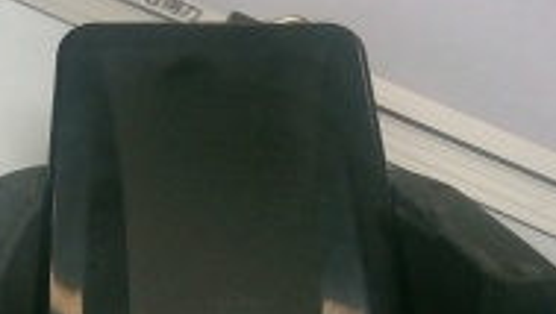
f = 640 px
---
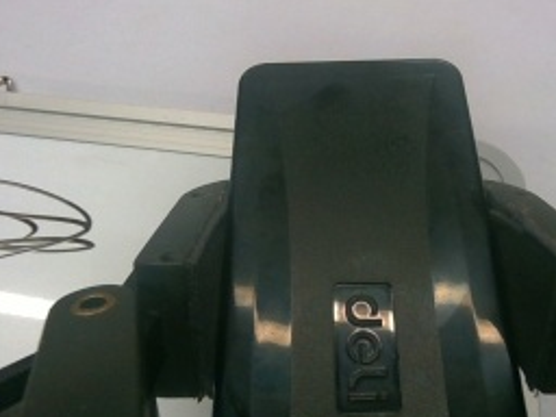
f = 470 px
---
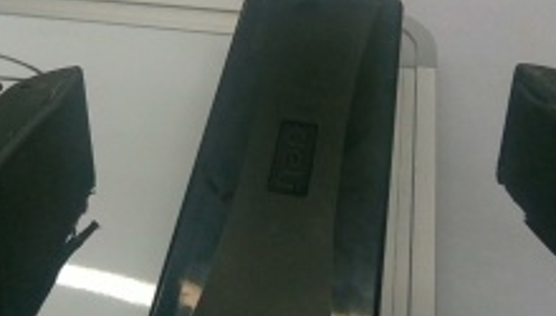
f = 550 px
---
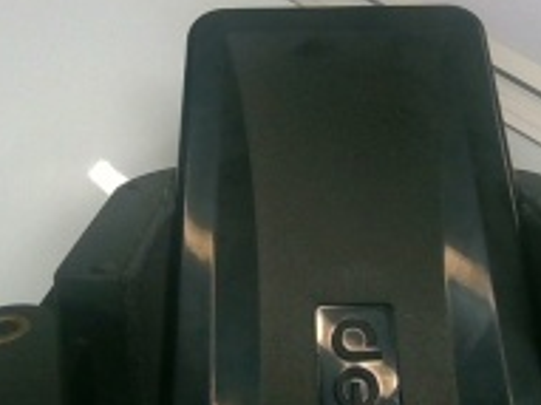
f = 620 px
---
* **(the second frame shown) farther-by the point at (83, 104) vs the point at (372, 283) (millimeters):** 102
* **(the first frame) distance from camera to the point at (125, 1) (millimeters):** 140
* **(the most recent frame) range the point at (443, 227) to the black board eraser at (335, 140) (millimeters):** 20
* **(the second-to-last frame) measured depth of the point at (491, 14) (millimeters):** 216
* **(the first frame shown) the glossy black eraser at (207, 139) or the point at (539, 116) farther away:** point at (539, 116)
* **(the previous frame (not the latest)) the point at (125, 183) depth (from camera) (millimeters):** 176
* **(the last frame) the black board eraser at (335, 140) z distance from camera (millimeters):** 89
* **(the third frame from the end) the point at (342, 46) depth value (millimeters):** 201
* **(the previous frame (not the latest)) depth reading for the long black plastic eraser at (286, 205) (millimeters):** 137
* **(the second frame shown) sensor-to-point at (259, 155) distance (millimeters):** 93
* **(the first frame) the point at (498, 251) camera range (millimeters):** 78
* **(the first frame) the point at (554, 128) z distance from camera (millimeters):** 156
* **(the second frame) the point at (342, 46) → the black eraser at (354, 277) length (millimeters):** 148
